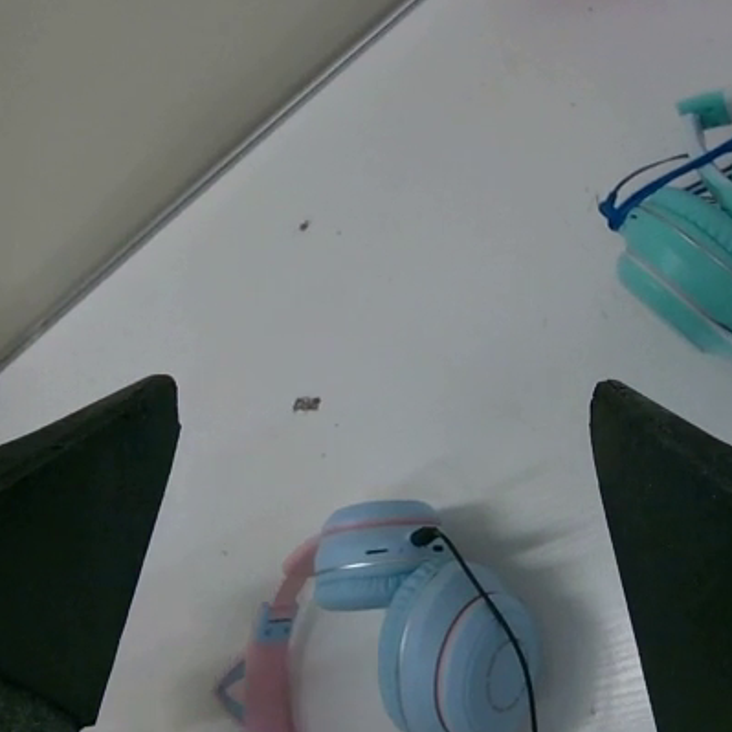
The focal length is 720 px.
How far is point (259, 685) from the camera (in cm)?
44.9
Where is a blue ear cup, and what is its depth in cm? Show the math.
Position in the image: (366, 554)
Opposite edges: (378, 501), (378, 608)
Span in pixels = 608 - 501 = 107 px
Real span ≈ 5.4 cm
Depth = focal length * real span / span in pixels = 720 * 5.4 / 107 = 36.3 cm
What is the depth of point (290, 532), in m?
0.515
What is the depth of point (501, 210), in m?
0.497
